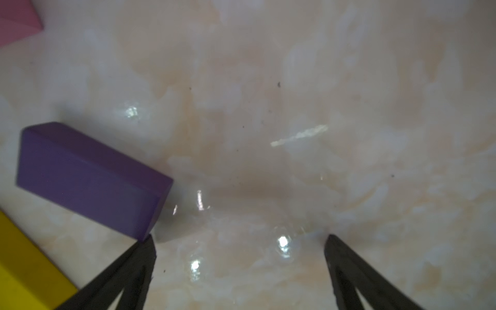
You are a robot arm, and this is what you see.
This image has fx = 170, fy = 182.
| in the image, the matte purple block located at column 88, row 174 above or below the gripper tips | above |
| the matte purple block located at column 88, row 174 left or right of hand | left |
